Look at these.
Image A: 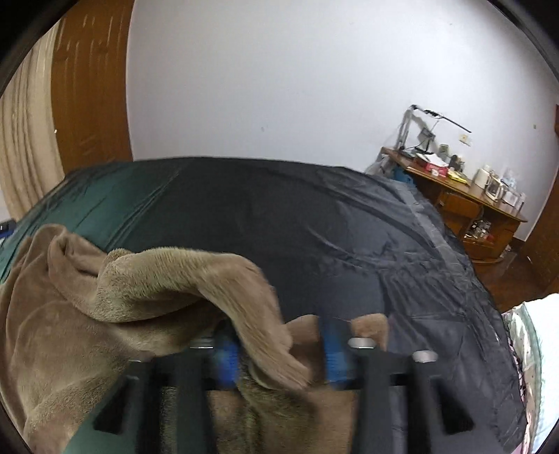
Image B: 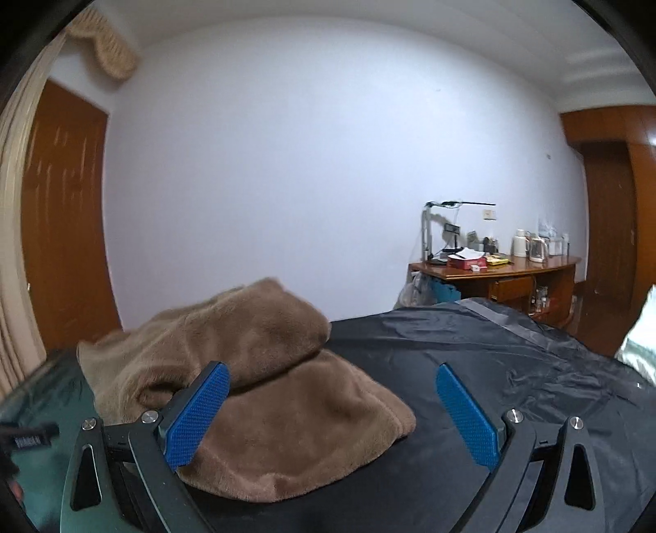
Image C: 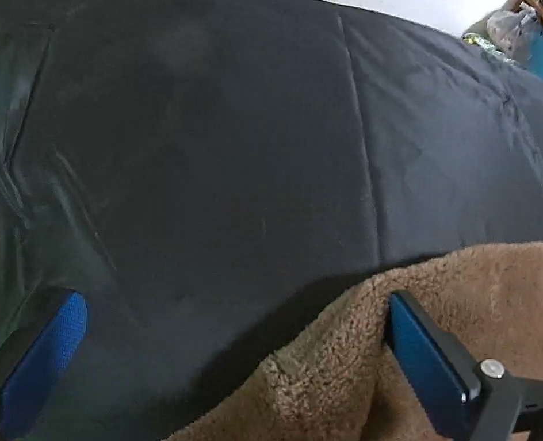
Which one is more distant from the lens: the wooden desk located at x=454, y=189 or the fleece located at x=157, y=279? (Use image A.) The wooden desk.
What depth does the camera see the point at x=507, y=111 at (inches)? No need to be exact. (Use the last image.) 9 in.
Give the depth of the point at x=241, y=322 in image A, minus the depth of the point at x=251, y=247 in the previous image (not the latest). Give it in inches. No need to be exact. -52 in.
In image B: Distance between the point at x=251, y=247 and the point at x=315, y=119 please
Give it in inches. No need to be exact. 33 in.
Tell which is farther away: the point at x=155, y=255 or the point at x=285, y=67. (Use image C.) The point at x=285, y=67.
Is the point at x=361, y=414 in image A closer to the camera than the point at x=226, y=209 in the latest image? Yep.
